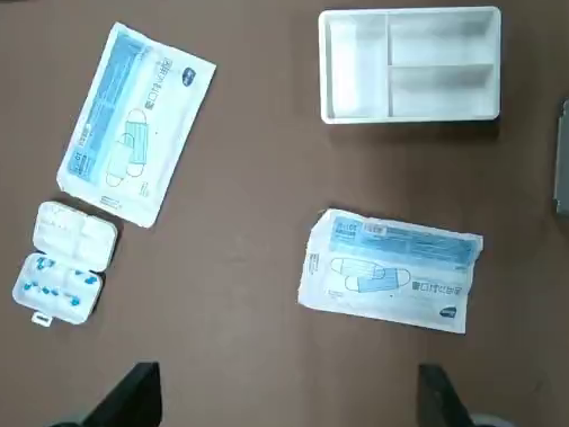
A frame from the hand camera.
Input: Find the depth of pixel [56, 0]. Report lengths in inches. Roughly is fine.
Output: The z-distance from the camera to pixel [56, 0] is 25 inches.
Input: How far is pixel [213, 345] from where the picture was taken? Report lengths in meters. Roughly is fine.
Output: The distance from the camera to pixel [213, 345] is 0.64 meters.
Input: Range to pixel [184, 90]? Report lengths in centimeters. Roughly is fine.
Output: Pixel [184, 90] appears at a camera distance of 61 centimeters.
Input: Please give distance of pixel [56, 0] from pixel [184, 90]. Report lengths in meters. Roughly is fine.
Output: The straight-line distance between pixel [56, 0] and pixel [184, 90] is 0.21 meters.
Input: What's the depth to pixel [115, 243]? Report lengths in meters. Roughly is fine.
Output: From where the picture was taken, pixel [115, 243] is about 0.64 meters away.
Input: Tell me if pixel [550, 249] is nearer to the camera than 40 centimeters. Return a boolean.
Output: false
